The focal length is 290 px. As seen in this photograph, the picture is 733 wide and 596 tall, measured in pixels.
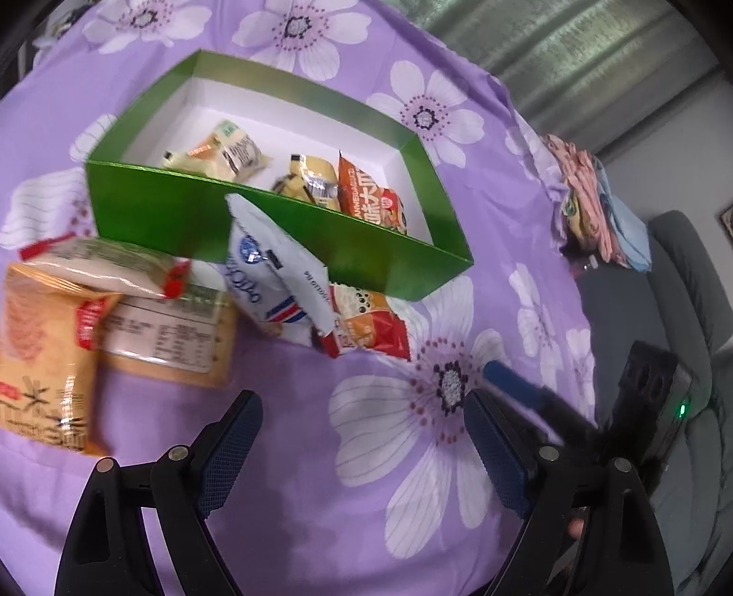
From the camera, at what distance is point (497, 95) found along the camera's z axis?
44.5cm

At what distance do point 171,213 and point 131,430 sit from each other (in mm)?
116

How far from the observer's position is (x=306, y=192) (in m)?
0.202

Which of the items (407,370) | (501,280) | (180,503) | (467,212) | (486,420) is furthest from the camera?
(467,212)

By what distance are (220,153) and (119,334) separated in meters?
0.138

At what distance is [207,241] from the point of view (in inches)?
6.07

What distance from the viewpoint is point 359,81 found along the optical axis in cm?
41.6

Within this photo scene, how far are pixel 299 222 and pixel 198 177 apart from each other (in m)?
0.062

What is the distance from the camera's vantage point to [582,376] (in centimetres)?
59.0

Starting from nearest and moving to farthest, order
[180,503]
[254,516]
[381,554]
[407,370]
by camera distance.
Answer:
[180,503] < [254,516] < [381,554] < [407,370]

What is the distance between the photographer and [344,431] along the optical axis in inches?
6.69

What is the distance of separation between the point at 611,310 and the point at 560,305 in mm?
181

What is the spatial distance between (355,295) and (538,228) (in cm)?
65.1

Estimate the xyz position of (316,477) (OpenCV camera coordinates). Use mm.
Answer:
(-29, 104, 144)

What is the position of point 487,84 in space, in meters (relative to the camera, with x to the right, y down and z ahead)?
(0.240, -0.430, 0.426)

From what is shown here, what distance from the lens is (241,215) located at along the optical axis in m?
0.118

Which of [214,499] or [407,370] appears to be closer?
[214,499]

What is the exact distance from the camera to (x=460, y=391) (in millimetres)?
250

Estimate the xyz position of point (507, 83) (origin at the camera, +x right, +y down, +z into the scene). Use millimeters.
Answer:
(532, -826, 784)

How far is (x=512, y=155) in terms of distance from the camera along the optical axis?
0.525m

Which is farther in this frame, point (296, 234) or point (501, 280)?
point (501, 280)

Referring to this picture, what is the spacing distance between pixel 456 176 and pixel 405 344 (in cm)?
41.3
